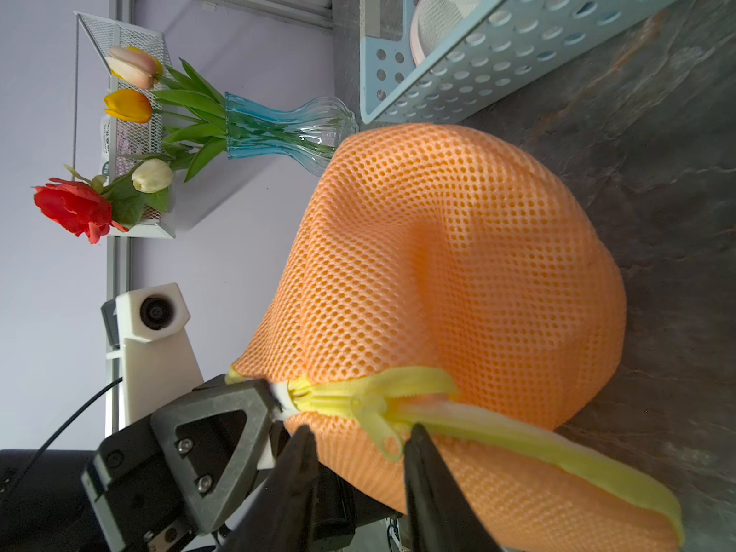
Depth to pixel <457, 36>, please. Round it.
Close to 6 inches.
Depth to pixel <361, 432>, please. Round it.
Close to 4 inches.
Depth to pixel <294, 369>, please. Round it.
Close to 5 inches.
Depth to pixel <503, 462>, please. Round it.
Close to 4 inches.
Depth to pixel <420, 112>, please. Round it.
Close to 9 inches.
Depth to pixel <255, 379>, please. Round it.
Close to 6 inches.
